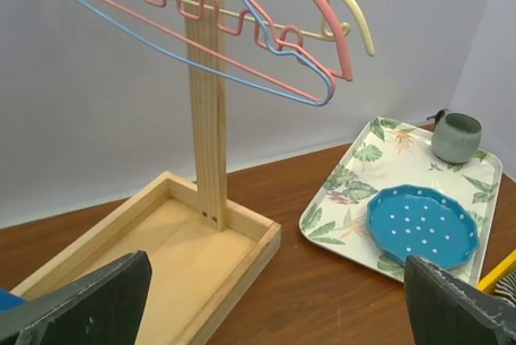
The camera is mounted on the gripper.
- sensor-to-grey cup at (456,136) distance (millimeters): 894
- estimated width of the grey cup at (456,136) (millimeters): 93
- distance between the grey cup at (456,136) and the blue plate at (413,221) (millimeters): 229
